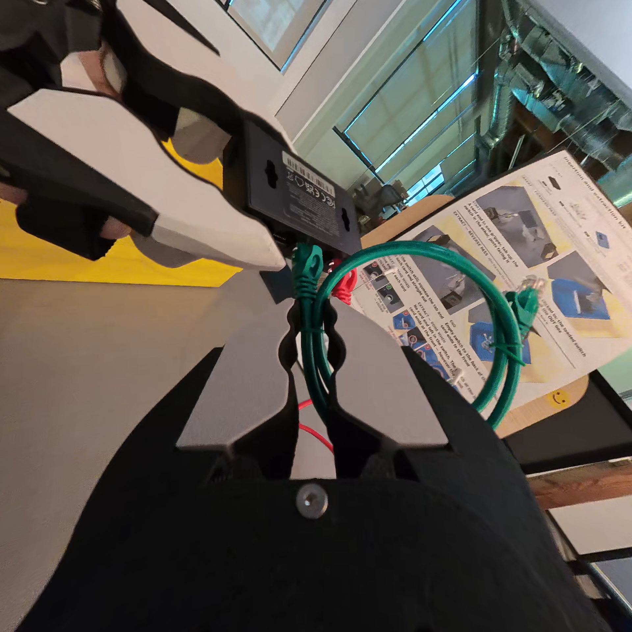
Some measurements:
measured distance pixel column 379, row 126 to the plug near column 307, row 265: 512.5 centimeters
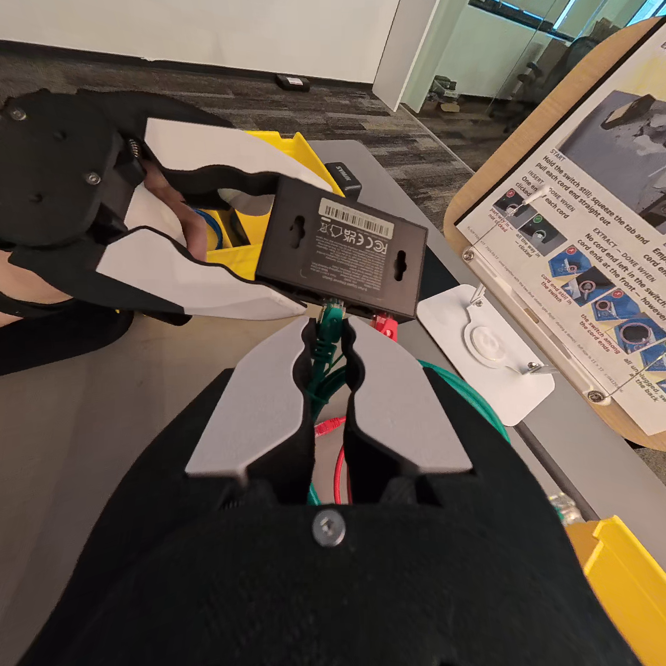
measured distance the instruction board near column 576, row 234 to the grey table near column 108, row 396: 49.9 centimeters
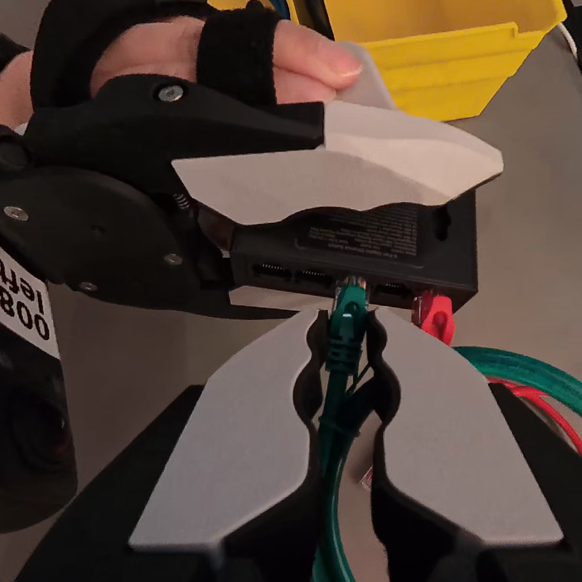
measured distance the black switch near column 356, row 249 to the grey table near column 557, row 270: 27.0 centimeters
